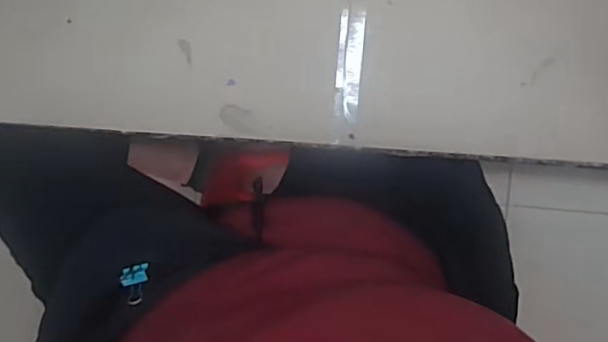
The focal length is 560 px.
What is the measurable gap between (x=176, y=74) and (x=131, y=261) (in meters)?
0.140

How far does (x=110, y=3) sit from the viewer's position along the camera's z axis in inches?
15.10

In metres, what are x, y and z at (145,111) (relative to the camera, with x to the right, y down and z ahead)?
(-0.114, -0.043, 0.387)

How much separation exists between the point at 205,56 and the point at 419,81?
14.7 centimetres

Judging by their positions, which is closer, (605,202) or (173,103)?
(173,103)

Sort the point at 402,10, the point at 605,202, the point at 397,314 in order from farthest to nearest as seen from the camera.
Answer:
the point at 605,202 > the point at 402,10 > the point at 397,314

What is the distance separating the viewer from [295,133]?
389mm

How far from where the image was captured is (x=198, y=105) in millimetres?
385

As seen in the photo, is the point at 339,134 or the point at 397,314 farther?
the point at 339,134

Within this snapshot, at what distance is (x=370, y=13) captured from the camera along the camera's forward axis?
0.377 meters

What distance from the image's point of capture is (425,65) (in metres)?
0.379

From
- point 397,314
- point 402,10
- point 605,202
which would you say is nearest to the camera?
point 397,314

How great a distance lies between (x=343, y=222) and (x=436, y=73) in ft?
0.445

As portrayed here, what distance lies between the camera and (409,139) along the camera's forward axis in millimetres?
389

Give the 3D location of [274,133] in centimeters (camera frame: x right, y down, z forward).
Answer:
(-2.2, -2.7, 38.8)

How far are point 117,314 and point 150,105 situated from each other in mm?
148

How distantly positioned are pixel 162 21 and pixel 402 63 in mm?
169

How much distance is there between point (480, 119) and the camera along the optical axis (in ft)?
1.269

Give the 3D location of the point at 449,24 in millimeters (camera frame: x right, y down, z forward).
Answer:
(94, -97, 376)

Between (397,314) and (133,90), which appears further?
(133,90)

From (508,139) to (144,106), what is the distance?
0.816ft

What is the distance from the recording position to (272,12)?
380mm

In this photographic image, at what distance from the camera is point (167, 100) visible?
38.5cm
